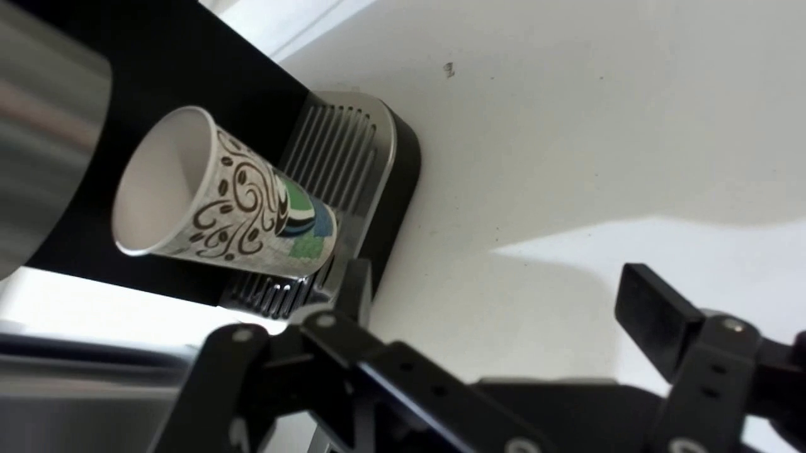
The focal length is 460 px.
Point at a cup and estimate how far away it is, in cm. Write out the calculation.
Pixel: (252, 201)
Edge pixels: (219, 266), (237, 139)
Size in pixels = √((237 − 219)² + (266 − 139)²) = 128 px
Real size ≈ 7.4 cm
Depth = focal length × real size / size in pixels = 460 × 7.4 / 128 = 26.6 cm
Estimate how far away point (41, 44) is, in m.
0.183
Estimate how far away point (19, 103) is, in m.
0.171
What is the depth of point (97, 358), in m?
0.316
